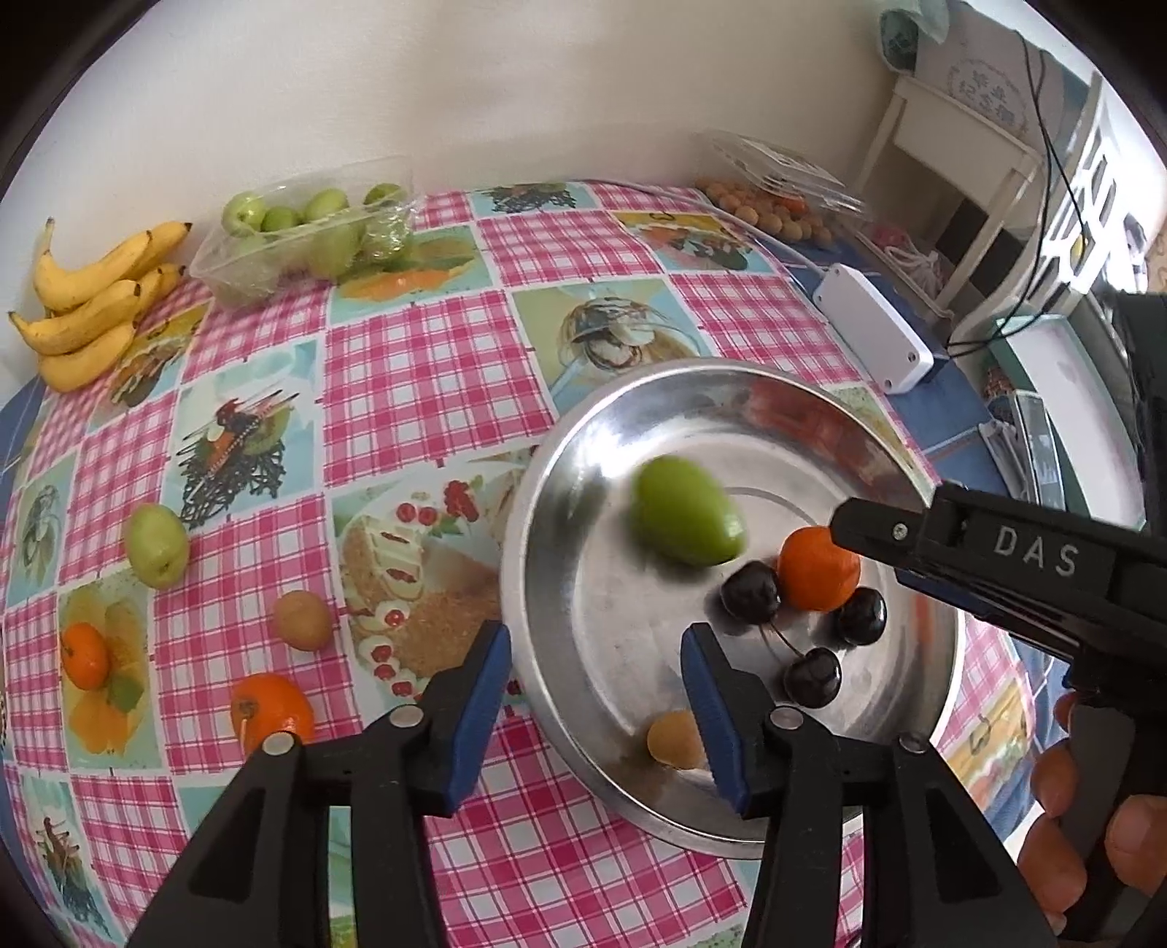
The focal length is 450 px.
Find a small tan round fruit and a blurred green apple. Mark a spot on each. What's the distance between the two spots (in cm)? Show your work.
Small tan round fruit: pixel (301, 620), depth ≈ 14.6 cm
Blurred green apple: pixel (688, 520), depth ≈ 17.7 cm
Offset in the image plane ≈ 15.8 cm
Depth offset = 17.7 - 14.6 = 3.1 cm
Total distance = √(offset in the image plane² + depth offset²) = √(15.8² + 3.1²) = 16.1 cm
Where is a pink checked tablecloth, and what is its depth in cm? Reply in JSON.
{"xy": [409, 365], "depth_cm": 23.3}
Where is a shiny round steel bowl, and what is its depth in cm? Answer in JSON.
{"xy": [737, 383], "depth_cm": 22.4}
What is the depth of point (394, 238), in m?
0.25
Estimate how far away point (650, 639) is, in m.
0.18
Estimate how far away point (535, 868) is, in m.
0.13
